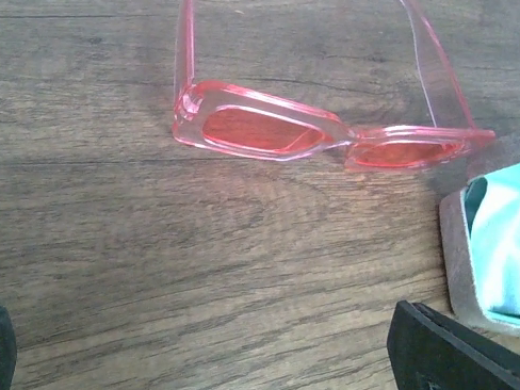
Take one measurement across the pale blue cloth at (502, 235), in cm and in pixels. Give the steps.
True span ~ 7.0 cm
Edges: (502, 169), (502, 320)
Span in pixels = 320 - 169 = 151 px
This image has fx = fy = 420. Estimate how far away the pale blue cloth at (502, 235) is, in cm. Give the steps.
Distance = focal length * true span / span in pixels = 420 * 7.0 / 151 = 19.5 cm
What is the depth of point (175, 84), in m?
0.197
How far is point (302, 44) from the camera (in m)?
0.236
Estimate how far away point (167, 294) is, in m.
0.157
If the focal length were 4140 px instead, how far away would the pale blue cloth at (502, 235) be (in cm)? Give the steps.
Distance = focal length * true span / span in pixels = 4140 * 7.0 / 151 = 191.9 cm
